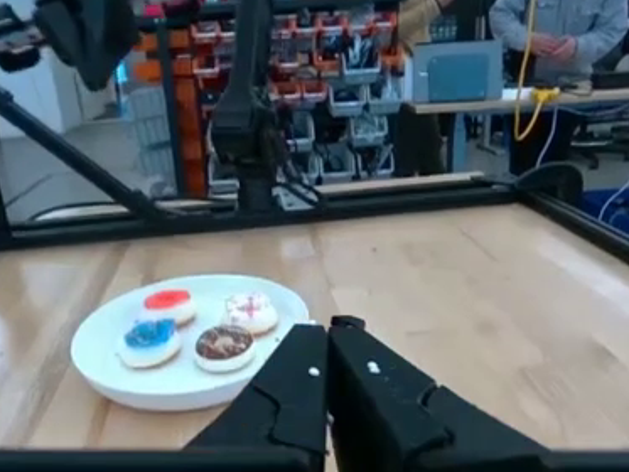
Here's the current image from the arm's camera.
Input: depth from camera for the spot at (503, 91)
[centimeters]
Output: 238.5 cm
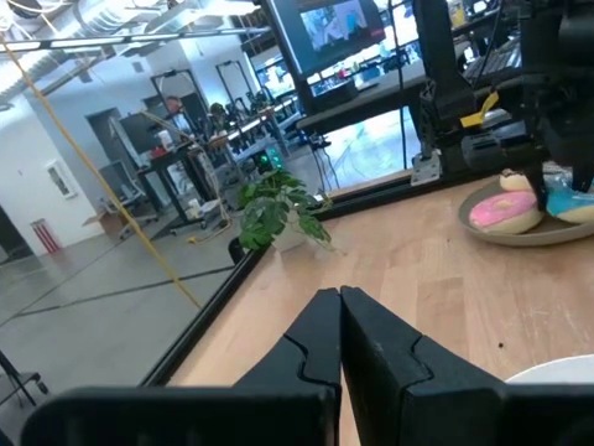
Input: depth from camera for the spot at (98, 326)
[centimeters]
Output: 317.0 cm
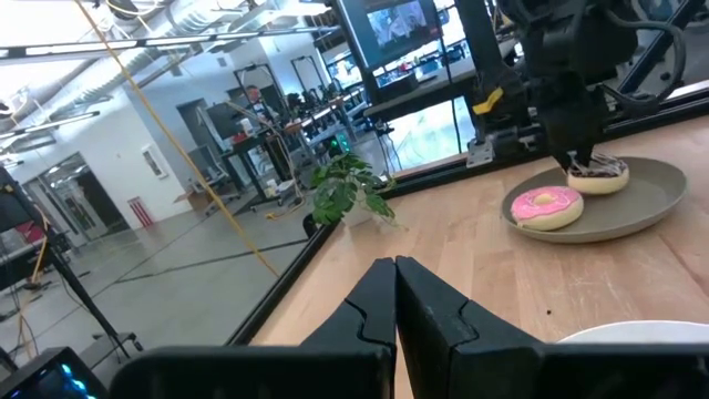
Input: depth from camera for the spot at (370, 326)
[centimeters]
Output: 6.5 cm
